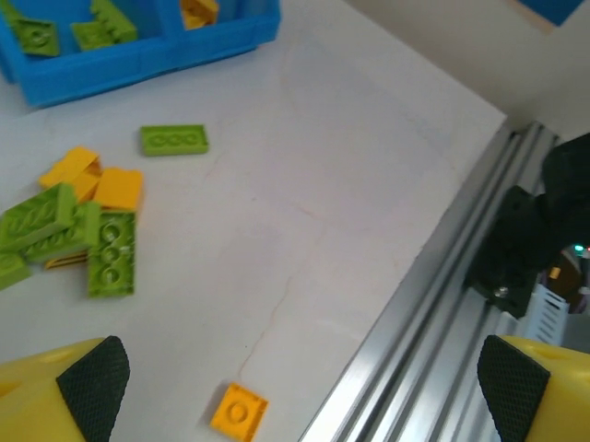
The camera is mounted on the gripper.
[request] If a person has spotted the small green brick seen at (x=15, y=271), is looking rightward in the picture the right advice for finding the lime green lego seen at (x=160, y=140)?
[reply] yes
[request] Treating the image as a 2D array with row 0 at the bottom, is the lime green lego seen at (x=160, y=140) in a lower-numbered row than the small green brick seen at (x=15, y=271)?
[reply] no
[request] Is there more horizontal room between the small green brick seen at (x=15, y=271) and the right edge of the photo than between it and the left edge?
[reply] yes
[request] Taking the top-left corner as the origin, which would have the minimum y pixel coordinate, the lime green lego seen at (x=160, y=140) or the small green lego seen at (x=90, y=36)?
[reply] the small green lego
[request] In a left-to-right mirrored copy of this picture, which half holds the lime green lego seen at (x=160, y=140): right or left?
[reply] right
